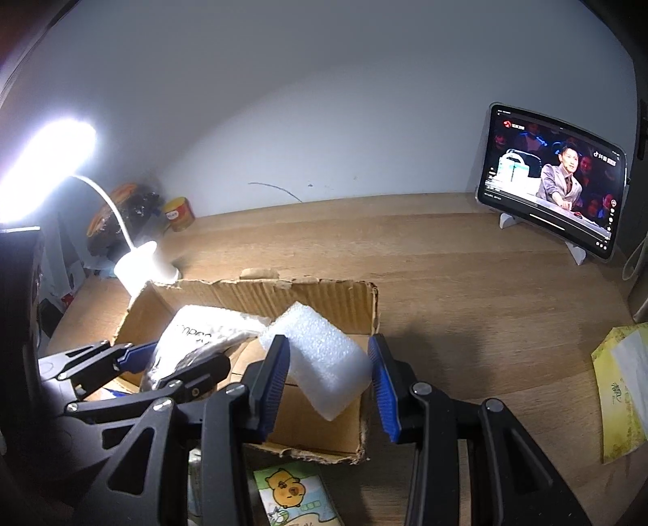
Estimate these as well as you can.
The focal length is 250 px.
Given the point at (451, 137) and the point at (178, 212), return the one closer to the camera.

point at (451, 137)

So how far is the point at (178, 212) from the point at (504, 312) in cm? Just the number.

58.3

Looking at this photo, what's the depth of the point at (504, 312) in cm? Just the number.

20.6

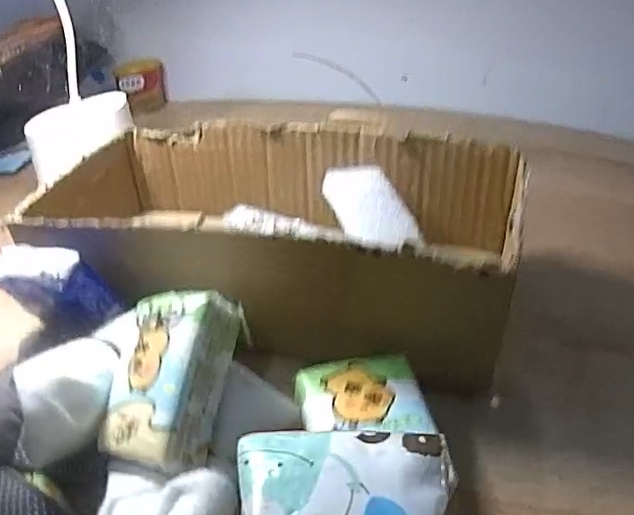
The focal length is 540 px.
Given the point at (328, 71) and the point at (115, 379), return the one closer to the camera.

point at (115, 379)

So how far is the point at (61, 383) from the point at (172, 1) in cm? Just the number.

53.1

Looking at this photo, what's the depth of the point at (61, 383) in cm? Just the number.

17.9

